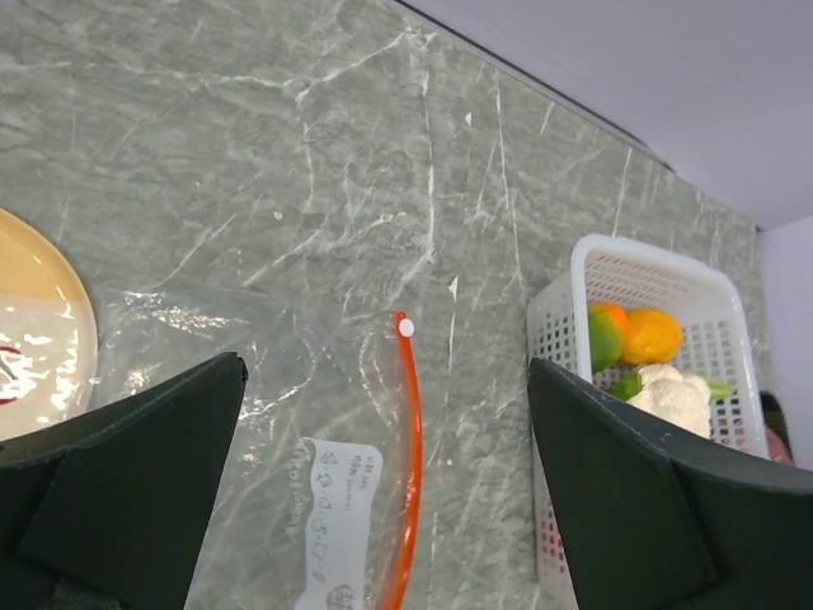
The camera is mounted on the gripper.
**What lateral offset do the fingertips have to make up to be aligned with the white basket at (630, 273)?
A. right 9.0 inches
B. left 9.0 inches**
A.

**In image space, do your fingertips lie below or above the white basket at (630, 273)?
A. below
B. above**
A.

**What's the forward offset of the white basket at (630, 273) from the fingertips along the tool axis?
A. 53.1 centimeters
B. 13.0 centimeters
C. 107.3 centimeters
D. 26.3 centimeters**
D.

